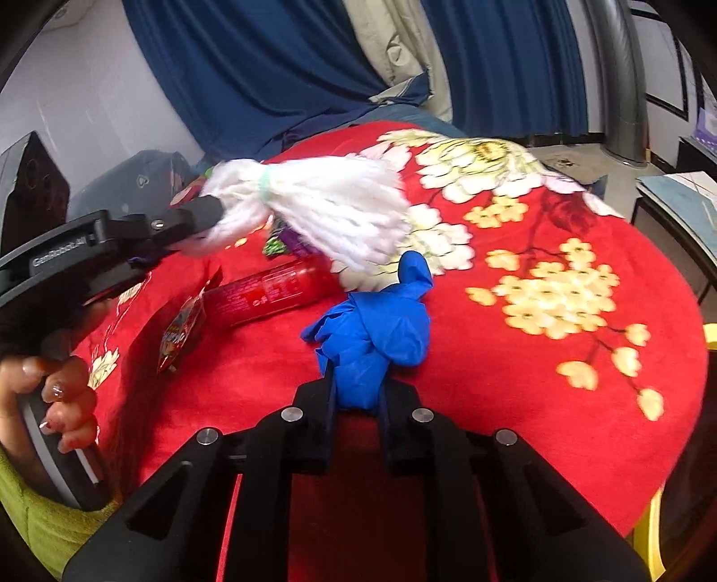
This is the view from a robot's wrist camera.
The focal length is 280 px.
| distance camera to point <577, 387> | 8.8 cm |
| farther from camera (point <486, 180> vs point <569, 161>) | Point <569, 161> |
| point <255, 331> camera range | 18.7 cm |
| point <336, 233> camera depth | 9.7 cm |
